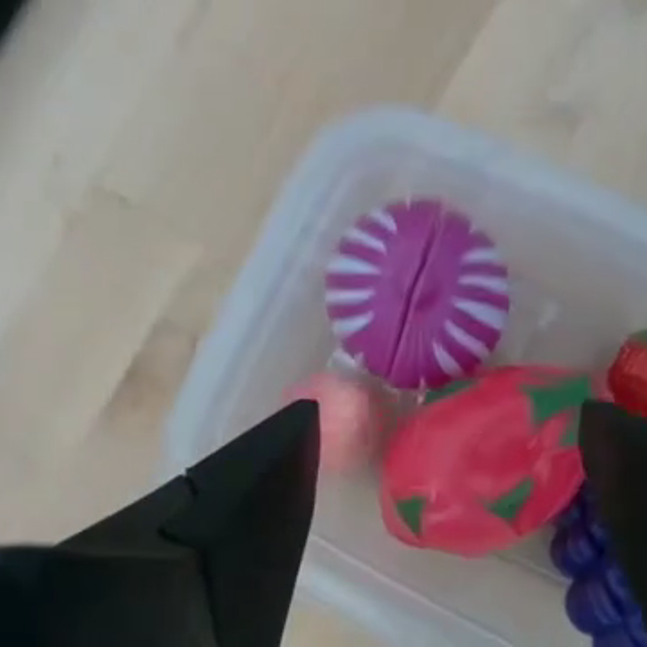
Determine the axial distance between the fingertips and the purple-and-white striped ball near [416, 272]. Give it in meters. 0.056 meters
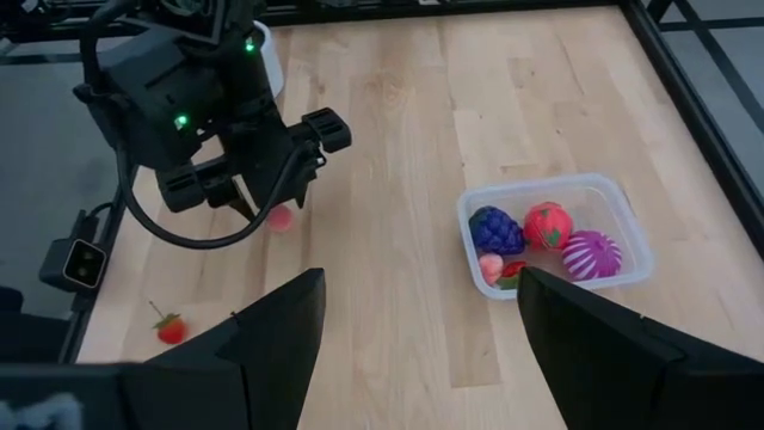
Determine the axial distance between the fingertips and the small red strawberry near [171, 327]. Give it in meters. 0.225 meters
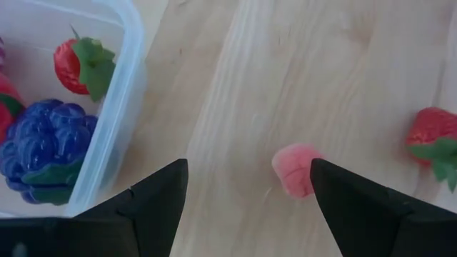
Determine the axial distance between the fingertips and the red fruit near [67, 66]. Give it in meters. 0.031 meters
